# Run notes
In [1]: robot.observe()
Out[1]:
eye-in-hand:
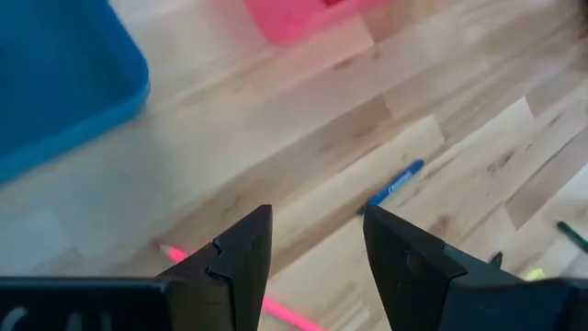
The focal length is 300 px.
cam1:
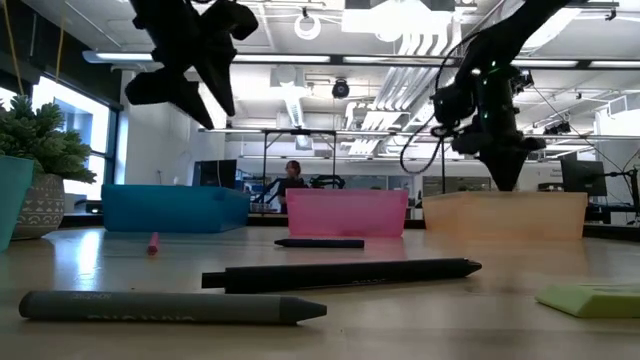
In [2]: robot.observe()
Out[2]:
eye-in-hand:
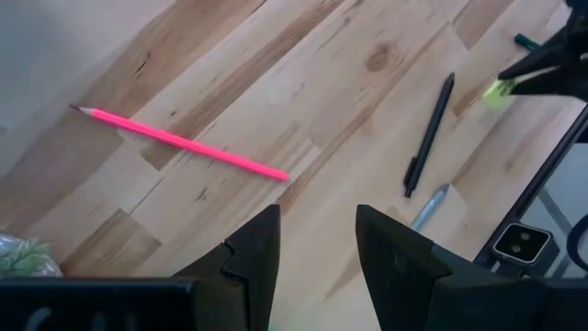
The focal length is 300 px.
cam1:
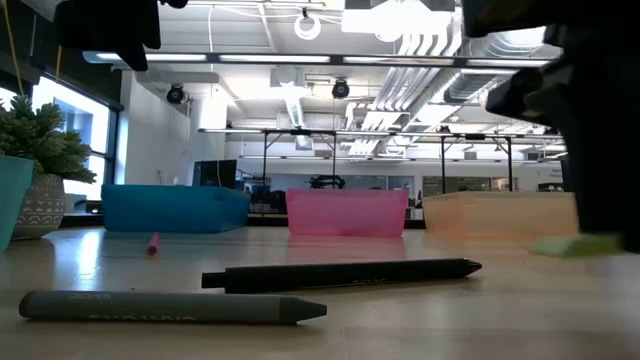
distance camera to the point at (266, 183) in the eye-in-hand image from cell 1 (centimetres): 24.9
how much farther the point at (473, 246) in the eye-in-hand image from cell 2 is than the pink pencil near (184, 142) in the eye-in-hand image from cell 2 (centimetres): 10.8
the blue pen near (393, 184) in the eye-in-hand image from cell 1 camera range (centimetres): 28.8
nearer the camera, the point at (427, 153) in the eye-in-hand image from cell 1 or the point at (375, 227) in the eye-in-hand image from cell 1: point at (375, 227) in the eye-in-hand image from cell 1
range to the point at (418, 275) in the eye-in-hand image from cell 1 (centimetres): 7.0
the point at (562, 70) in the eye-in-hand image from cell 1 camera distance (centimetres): 39.3
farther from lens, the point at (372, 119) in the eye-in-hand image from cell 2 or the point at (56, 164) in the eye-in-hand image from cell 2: point at (372, 119) in the eye-in-hand image from cell 2
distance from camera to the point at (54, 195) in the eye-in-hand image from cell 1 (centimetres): 19.9
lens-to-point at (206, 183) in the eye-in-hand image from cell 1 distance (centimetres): 23.3
